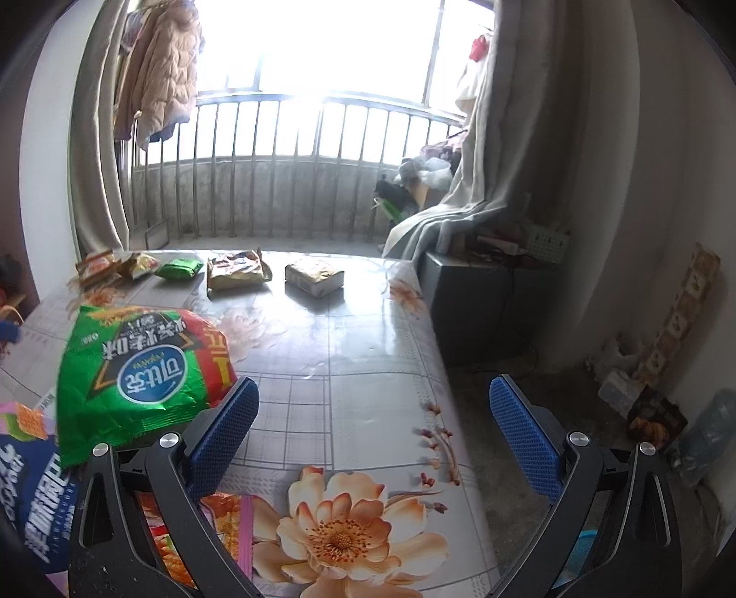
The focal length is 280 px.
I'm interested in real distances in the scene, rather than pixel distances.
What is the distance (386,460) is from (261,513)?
9.6cm

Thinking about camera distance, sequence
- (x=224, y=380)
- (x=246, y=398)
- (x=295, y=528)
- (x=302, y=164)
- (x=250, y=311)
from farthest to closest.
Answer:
(x=302, y=164)
(x=250, y=311)
(x=224, y=380)
(x=295, y=528)
(x=246, y=398)

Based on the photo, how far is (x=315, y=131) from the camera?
1629mm

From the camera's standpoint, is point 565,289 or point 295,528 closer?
point 295,528

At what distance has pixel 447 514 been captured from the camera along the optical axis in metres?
0.145

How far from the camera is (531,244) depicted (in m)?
0.903

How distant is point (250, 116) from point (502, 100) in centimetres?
159.3

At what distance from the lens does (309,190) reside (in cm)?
185.3

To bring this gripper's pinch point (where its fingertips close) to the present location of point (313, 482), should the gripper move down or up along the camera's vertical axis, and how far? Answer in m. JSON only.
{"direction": "down", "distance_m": 0.083}

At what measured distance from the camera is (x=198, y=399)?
0.136 metres

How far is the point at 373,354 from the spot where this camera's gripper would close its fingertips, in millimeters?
157

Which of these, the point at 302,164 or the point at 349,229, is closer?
the point at 302,164

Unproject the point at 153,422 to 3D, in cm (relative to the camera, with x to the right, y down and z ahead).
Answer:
(-12.6, 6.7, 11.2)

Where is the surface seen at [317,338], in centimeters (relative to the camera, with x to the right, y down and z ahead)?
(-6.2, 3.8, 29.4)

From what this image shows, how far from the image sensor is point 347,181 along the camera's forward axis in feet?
6.132

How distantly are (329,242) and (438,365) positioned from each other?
180.7 cm

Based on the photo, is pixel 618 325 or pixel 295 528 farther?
pixel 618 325

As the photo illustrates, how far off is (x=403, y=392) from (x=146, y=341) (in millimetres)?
218

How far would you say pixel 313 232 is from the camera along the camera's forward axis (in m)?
2.016

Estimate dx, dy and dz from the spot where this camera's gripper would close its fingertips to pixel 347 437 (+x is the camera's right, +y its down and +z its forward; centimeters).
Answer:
(-2.3, 6.5, 6.6)

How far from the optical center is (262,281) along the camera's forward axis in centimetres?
37.4

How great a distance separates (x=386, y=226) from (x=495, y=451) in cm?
175.1

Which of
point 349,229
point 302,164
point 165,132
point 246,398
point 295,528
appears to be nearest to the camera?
point 246,398

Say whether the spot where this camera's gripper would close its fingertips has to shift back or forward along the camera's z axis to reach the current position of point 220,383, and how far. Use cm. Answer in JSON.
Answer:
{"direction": "forward", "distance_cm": 2.6}

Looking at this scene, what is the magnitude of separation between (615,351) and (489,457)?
2.883 ft

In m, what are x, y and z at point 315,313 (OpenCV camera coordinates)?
(-0.073, 0.013, 0.336)

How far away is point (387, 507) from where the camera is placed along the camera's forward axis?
148mm
